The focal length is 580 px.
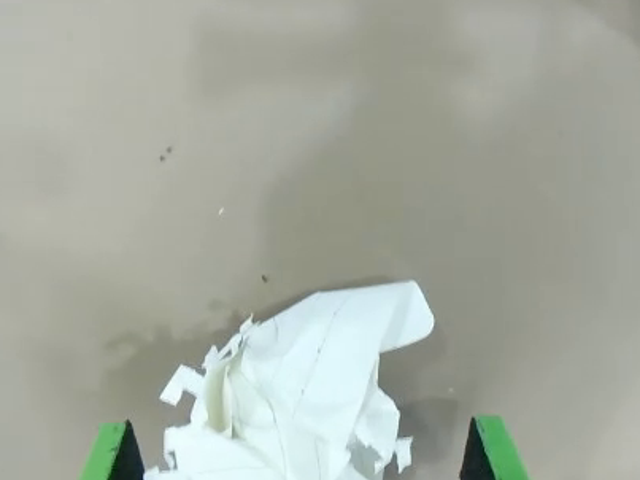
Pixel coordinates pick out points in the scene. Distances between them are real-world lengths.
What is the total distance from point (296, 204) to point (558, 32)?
0.07 m

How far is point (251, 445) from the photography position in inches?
4.44

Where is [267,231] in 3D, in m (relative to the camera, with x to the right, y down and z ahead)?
(-0.012, -0.002, 0.132)

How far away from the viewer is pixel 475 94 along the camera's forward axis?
11.8cm

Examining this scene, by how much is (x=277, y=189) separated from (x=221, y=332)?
40mm

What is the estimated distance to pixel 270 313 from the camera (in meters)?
0.14

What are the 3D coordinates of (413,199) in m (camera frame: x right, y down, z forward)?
(0.021, -0.009, 0.127)

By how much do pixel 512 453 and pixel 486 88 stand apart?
0.258ft

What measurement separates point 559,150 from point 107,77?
0.337ft

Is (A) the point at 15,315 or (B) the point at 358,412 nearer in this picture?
(B) the point at 358,412

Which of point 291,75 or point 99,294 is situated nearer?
point 291,75

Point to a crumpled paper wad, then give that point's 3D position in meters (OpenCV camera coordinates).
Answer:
(297, 450), at (-0.005, 0.042, 0.112)

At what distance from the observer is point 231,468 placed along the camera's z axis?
110 mm

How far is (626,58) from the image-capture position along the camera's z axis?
11.2 centimetres

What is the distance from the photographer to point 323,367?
12.3cm

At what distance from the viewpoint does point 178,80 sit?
0.12 m

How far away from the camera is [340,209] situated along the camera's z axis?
0.13m
